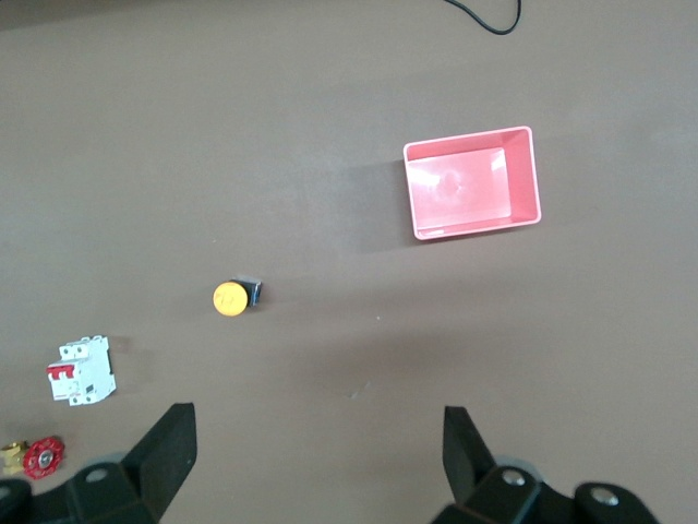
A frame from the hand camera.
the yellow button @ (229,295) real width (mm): 38
